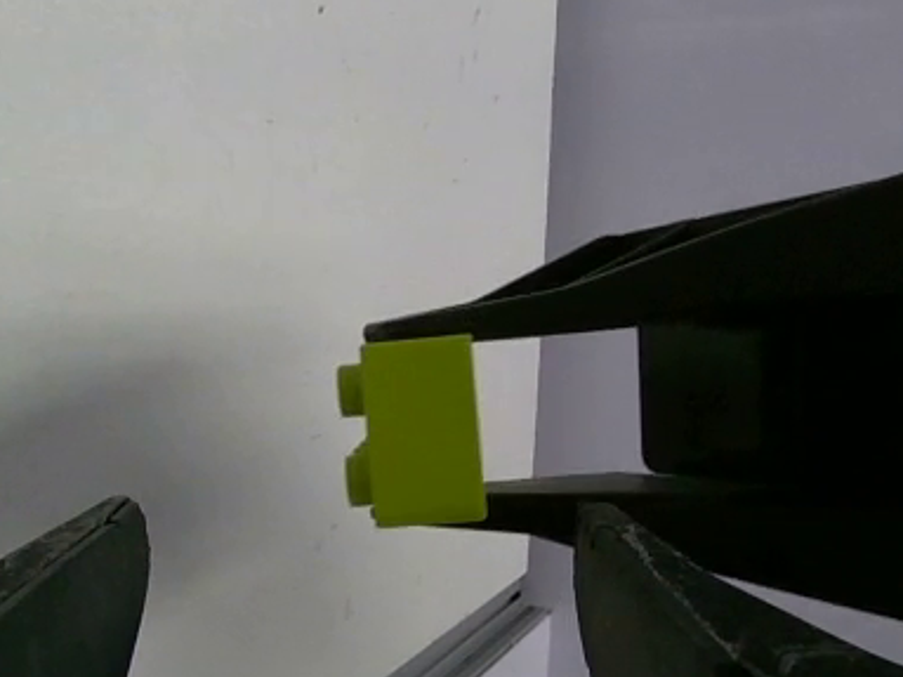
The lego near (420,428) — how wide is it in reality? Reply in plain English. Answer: In reality, the lego near (420,428) is 2.0 cm wide.
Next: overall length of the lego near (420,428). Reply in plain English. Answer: The actual length of the lego near (420,428) is close to 3.2 cm.
